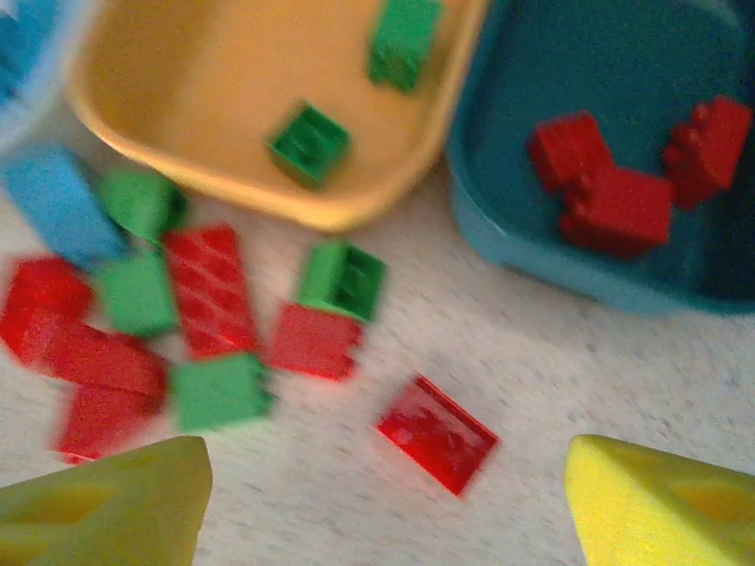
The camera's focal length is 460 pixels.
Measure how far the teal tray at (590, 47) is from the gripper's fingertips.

11.4 inches.

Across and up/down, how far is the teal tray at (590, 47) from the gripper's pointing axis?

5.0 inches to the right, then 3.2 inches up.

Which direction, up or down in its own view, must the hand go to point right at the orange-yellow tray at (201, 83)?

Up.

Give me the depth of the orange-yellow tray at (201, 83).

10.4 inches.

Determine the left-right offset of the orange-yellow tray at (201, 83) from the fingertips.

4.1 inches to the left.

